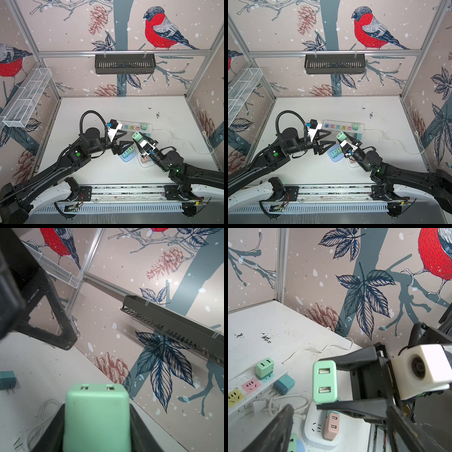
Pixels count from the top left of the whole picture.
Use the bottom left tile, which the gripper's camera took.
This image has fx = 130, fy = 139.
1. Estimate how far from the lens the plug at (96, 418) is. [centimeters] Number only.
7.4
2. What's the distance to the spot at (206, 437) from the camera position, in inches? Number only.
21.8
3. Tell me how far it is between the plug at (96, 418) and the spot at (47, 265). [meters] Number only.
0.709
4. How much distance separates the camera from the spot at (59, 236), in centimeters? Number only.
60.5
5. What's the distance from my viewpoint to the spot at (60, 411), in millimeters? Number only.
80
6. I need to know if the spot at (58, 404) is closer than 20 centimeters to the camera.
no
